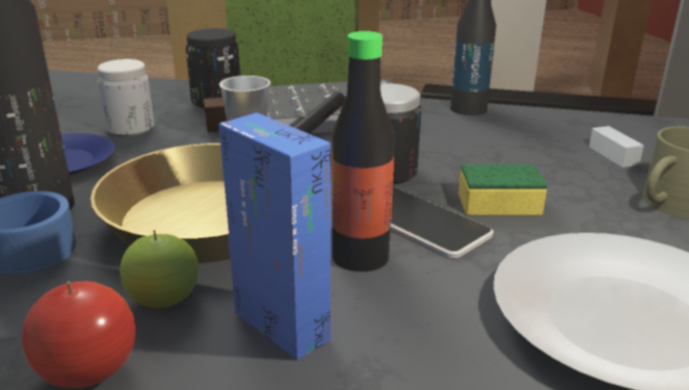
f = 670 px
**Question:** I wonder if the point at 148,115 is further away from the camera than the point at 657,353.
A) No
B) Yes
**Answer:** B

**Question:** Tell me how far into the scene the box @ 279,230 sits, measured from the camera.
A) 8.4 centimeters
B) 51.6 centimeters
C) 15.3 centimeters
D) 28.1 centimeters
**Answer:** B

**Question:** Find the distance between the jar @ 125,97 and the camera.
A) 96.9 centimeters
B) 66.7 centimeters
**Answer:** A

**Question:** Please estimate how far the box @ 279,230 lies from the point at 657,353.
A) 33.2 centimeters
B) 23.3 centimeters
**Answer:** A

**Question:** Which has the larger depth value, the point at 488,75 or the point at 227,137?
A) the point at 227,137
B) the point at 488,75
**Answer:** B

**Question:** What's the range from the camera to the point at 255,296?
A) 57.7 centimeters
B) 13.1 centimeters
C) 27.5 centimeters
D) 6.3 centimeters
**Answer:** A

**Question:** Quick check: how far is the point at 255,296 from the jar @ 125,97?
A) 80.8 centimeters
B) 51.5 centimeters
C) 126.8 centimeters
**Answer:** B

